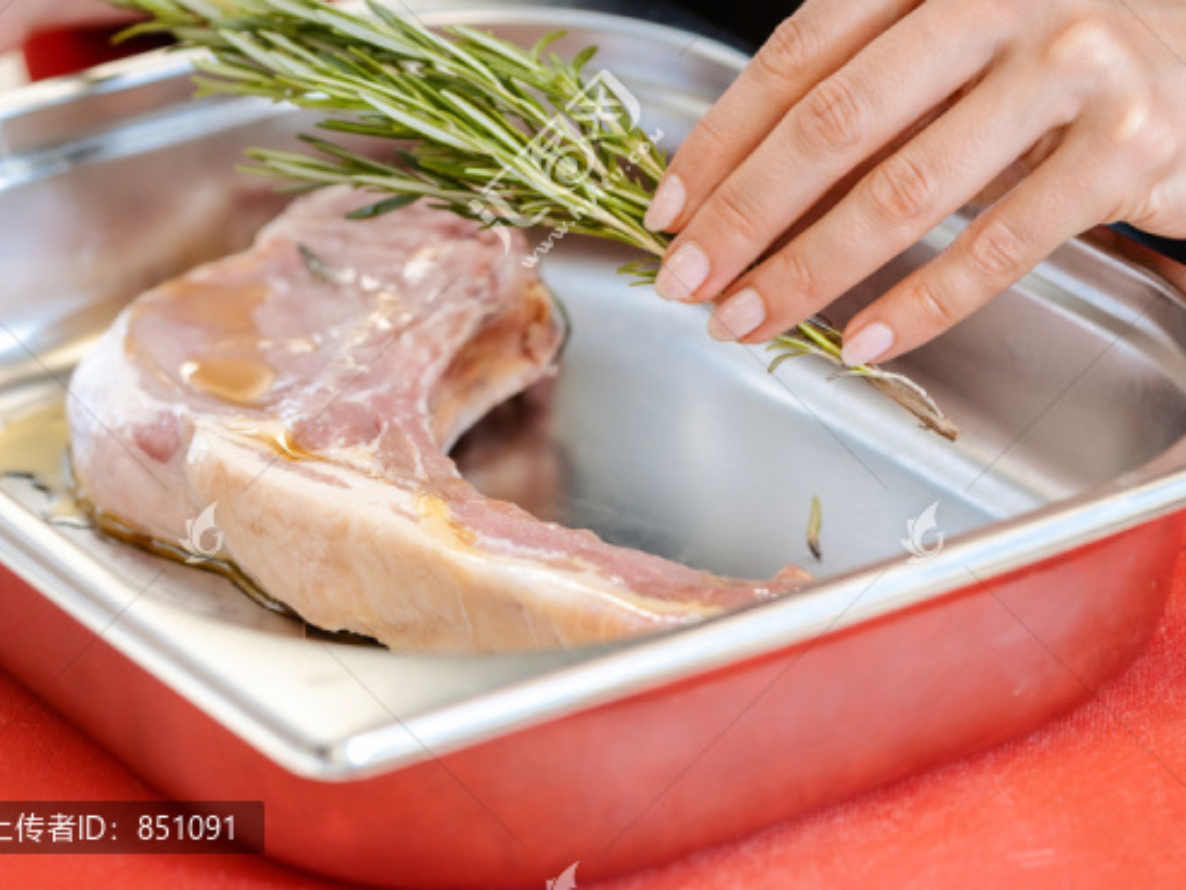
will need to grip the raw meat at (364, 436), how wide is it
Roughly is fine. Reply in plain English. About 100 millimeters.
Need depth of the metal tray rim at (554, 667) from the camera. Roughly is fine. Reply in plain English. 619 millimeters, roughly.
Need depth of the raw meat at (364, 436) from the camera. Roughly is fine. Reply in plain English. That's 765 millimeters.
